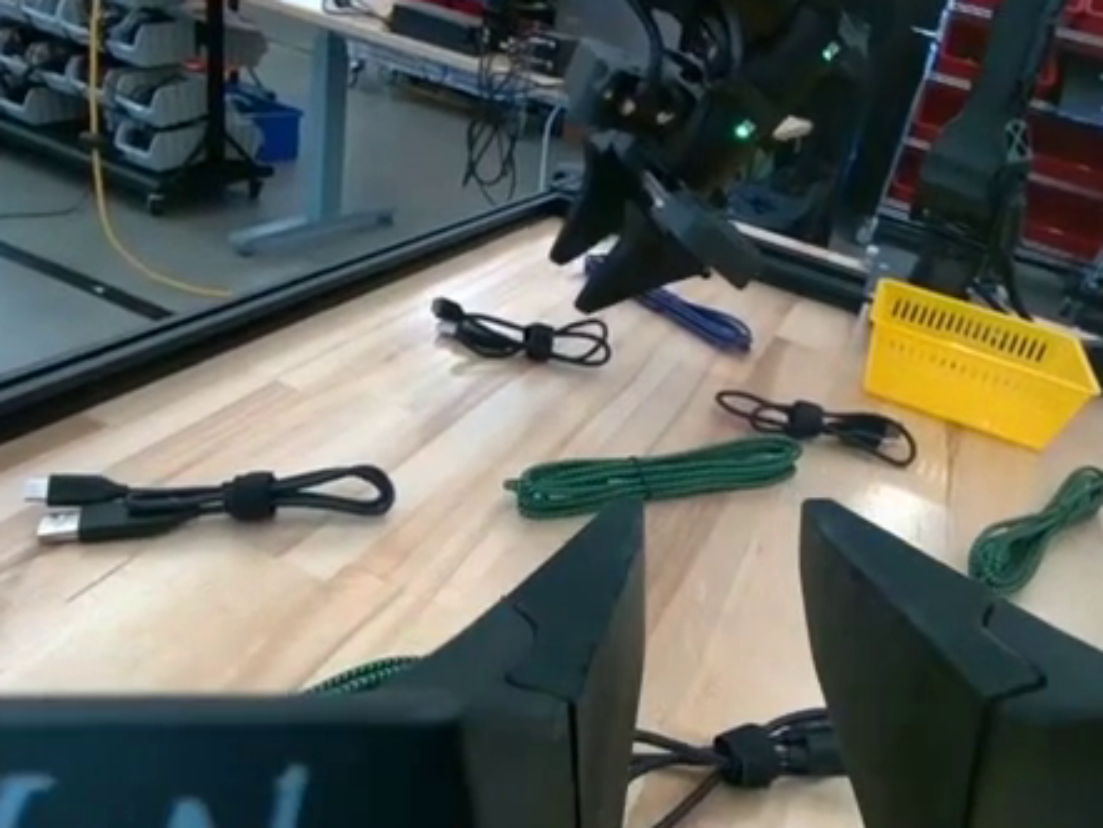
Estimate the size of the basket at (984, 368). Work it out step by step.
Actual size ≈ 14.2 cm
Edge pixels: (870, 336), (1086, 401)
Apparent size = √((1086 − 870)² + (401 − 336)²) = 226 px
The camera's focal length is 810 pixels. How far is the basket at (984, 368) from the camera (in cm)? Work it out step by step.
Depth = focal length × actual size ÷ apparent size = 810 × 14.2 ÷ 226 = 50.9 cm
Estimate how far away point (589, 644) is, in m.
0.07
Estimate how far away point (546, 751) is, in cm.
5.2
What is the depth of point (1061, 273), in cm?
390.6
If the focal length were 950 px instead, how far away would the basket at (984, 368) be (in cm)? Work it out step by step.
Depth = focal length × actual size ÷ apparent size = 950 × 14.2 ÷ 226 = 59.7 cm
